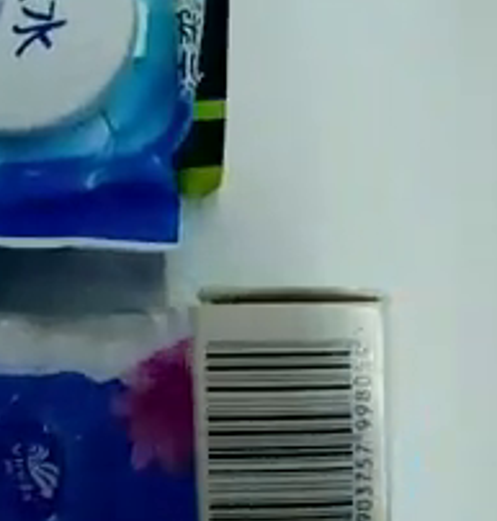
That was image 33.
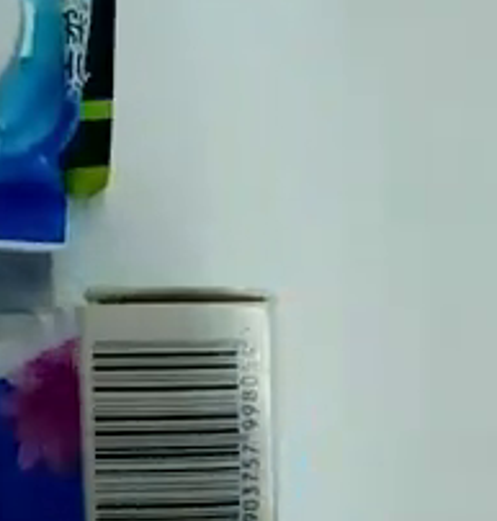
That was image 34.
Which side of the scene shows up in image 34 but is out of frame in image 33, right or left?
right

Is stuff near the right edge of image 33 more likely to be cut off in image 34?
no

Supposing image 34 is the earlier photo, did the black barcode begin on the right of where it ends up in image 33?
no

